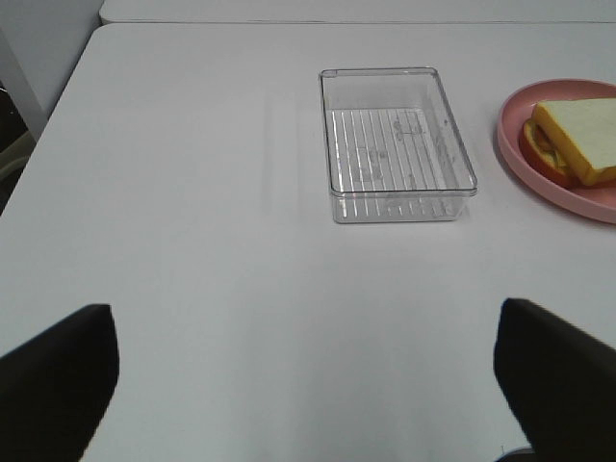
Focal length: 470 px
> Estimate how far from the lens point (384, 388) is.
35.7cm
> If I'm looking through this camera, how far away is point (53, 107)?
57.7cm
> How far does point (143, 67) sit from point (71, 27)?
10.6cm
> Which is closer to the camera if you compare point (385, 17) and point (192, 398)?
point (192, 398)
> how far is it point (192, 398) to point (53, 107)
41.0cm
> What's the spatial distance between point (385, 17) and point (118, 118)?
40.7cm
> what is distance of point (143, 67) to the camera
61.9cm
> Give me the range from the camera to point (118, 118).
55.3cm
